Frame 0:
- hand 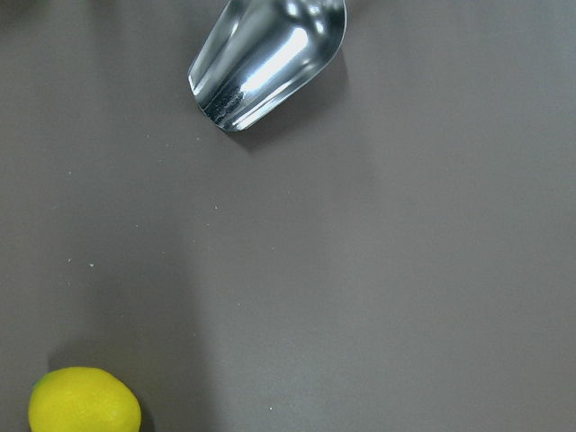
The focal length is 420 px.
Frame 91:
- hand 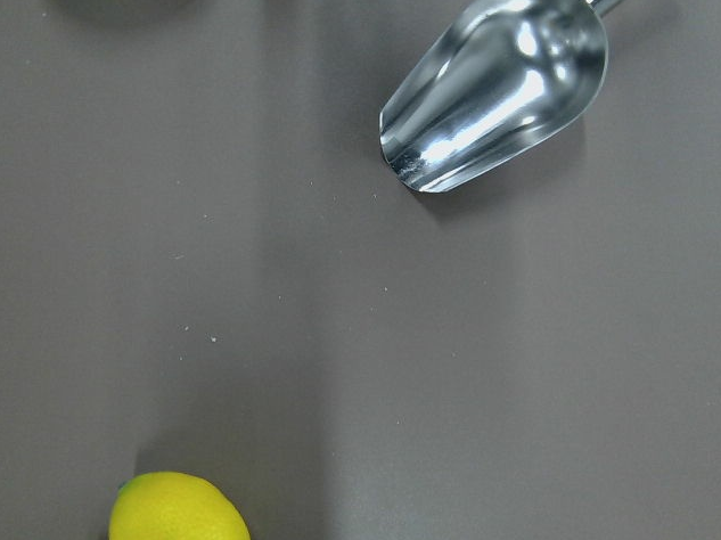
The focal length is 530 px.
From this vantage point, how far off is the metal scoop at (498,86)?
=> About 13.0 in.
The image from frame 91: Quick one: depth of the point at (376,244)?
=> About 13.7 in.
